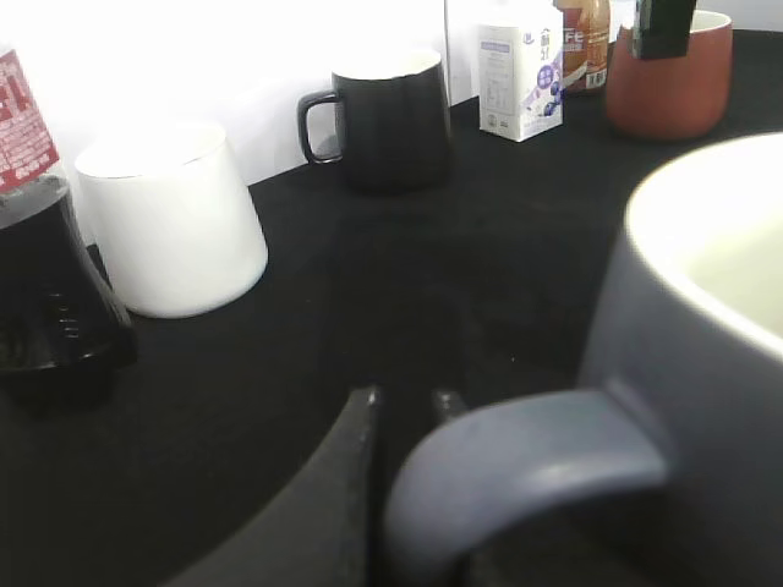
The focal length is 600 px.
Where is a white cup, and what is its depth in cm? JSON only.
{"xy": [173, 220], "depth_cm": 30.9}
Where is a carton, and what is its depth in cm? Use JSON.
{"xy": [520, 67], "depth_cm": 47.0}
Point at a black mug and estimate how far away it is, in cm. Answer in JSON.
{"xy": [381, 116], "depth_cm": 41.7}
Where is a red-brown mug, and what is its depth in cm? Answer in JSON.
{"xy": [667, 73], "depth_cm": 43.7}
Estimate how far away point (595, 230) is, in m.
0.363
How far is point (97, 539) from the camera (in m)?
0.218
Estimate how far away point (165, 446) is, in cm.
25.2
